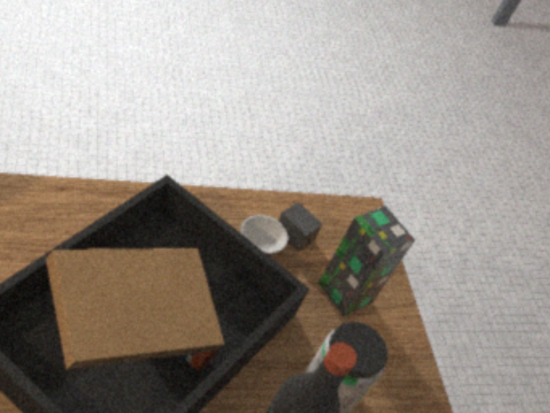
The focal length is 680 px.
distance from camera to the bowl located at (265,233)	1.183 meters
point (34,268) depth value	0.933 meters
range to the block located at (300,226)	1.158 meters
the box located at (365,260) depth	1.029 meters
straight-line distance point (342,286) to point (121,92)	1.495 meters
point (68,241) distance to camera	0.978 meters
point (342,286) observed depth	1.093 meters
true distance point (68,241) to the block located at (300,226)	0.386 meters
